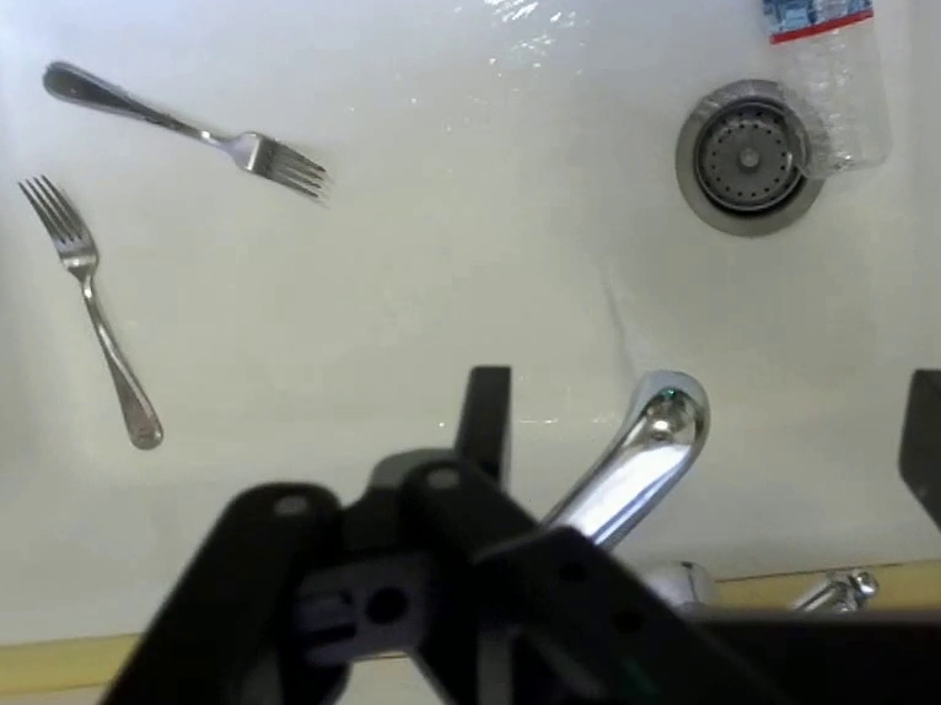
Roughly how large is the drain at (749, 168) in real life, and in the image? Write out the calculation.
Physical size ≈ 11.1 cm
Opposite edges: (703, 98), (787, 224)
Apparent size = √((787 - 703)² + (224 - 98)²) = 151 px
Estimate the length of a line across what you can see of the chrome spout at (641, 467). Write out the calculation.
Physical size ≈ 2.6 cm
Opposite edges: (609, 445), (670, 487)
Apparent size = √((670 - 609)² + (487 - 445)²) = 74 px
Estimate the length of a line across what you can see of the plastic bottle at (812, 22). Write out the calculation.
Physical size ≈ 6.5 cm
Opposite edges: (770, 31), (872, 11)
Apparent size = √((872 - 770)² + (31 - 11)²) = 104 px
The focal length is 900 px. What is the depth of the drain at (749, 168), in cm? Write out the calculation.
Distance = focal length · physical size / apparent size = 900 · 11.1 / 151 = 66.2 cm
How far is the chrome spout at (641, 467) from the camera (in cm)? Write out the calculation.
Distance = focal length · physical size / apparent size = 900 · 2.6 / 74 = 31.6 cm
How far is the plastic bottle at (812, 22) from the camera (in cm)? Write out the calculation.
Distance = focal length · physical size / apparent size = 900 · 6.5 / 104 = 56.2 cm
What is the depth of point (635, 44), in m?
0.631
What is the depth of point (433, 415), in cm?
68.7
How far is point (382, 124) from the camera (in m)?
0.641
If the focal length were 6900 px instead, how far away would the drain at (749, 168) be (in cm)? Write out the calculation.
Distance = focal length · physical size / apparent size = 6900 · 11.1 / 151 = 507.2 cm
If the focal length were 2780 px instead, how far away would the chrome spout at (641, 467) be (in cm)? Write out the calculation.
Distance = focal length · physical size / apparent size = 2780 · 2.6 / 74 = 97.7 cm
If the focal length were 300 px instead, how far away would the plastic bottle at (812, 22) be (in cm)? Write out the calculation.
Distance = focal length · physical size / apparent size = 300 · 6.5 / 104 = 18.8 cm
